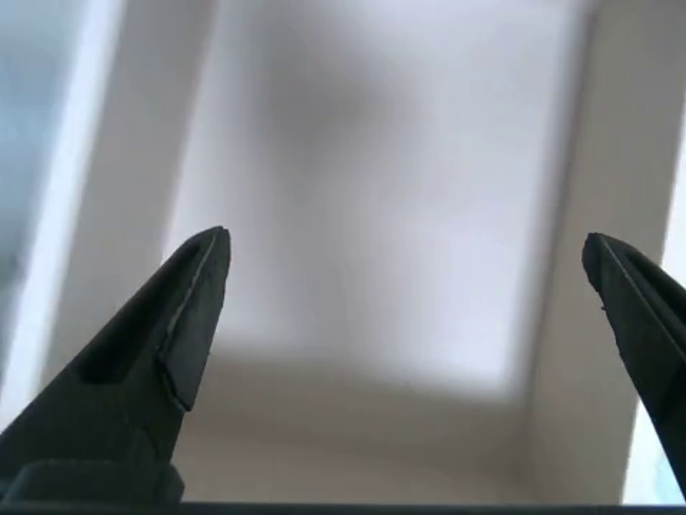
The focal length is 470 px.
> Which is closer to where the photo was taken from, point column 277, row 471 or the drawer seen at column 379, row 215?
The nearer one is point column 277, row 471.
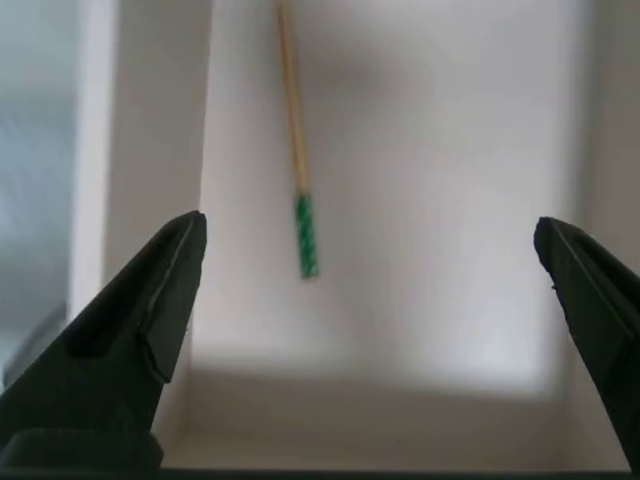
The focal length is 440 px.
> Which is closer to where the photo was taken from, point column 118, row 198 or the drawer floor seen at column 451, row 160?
The nearer one is point column 118, row 198.
